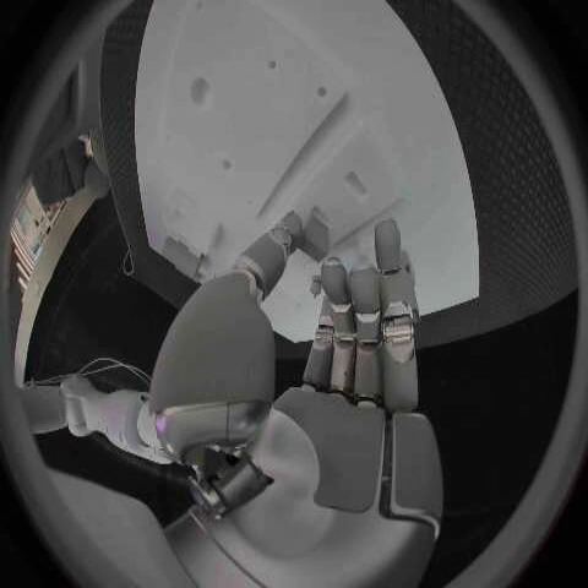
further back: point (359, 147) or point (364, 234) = point (364, 234)
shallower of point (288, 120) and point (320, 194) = point (288, 120)
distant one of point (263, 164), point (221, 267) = point (221, 267)
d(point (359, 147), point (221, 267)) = 21.8 cm
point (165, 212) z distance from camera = 15.5 cm
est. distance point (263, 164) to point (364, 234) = 9.5 cm
